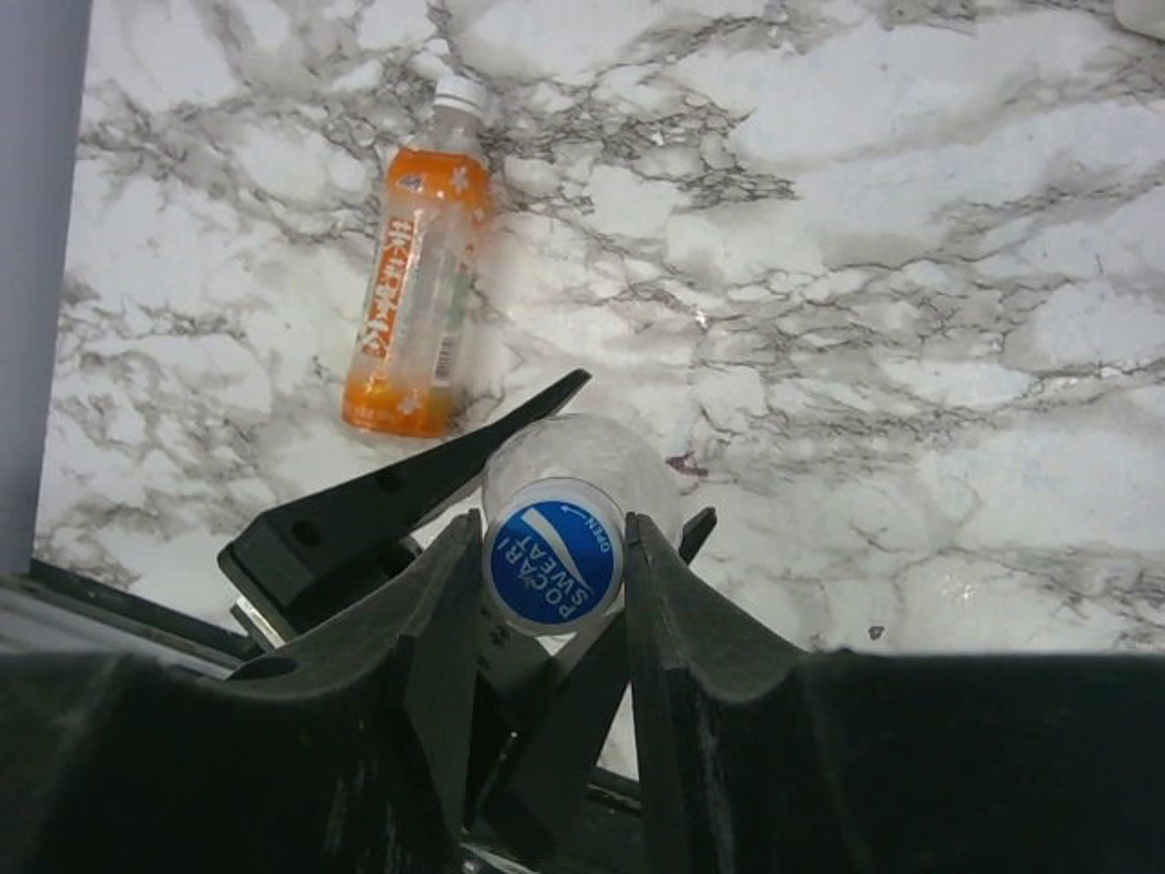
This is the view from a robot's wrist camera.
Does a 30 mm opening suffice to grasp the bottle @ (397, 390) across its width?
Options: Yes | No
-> No
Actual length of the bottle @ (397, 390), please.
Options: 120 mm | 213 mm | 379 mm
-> 213 mm
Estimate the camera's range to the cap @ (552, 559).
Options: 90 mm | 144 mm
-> 144 mm
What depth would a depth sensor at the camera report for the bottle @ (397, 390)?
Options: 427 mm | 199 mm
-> 427 mm
